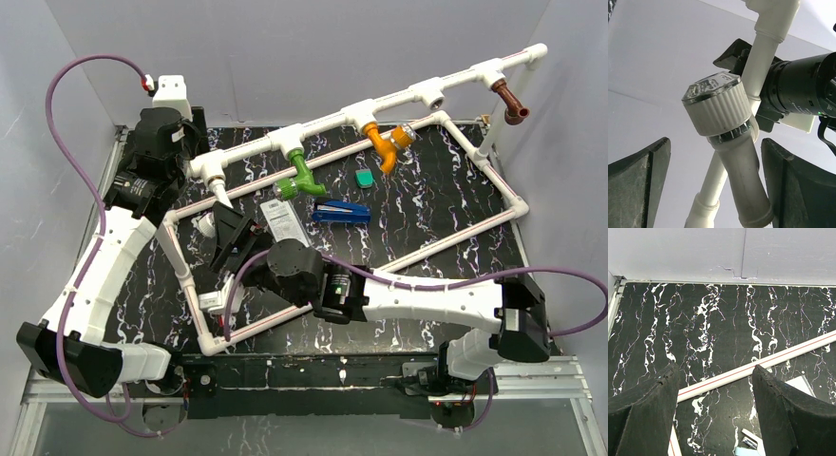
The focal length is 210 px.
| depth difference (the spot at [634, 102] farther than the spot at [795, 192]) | 608 millimeters |
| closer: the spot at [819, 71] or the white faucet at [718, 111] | the white faucet at [718, 111] |
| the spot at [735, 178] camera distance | 118 millimeters |
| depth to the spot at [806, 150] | 795 millimeters |
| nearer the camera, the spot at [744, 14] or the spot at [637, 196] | the spot at [637, 196] |
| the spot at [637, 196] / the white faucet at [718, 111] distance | 56 millimeters |
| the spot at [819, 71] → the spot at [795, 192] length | 128 millimeters |
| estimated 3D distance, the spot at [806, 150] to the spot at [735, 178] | 758 millimeters |
